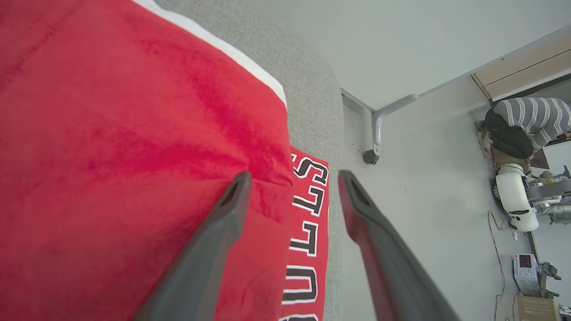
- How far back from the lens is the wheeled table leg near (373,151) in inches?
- Approximately 34.4 inches.
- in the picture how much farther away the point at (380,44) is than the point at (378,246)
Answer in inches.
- Something like 21.3 inches.
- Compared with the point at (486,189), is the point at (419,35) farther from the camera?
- No.
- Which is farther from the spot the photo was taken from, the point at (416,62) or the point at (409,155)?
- the point at (409,155)
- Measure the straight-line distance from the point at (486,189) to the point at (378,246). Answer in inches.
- Around 103.4 inches.
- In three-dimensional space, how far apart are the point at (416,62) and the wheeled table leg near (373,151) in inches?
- Around 13.7 inches, point to point.
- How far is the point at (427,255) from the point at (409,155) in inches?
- Around 20.0 inches, point to point.
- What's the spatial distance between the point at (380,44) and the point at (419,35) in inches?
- Best guess: 3.8 inches.
